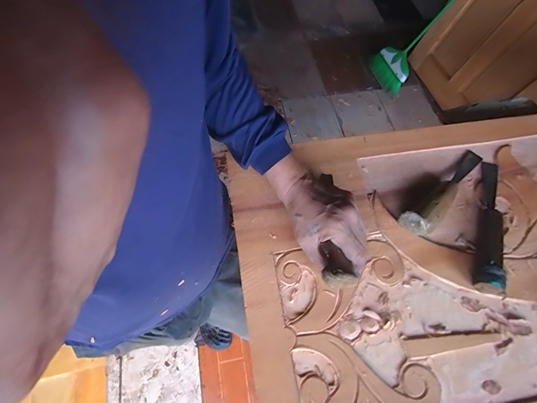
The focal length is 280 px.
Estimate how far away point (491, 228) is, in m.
0.401
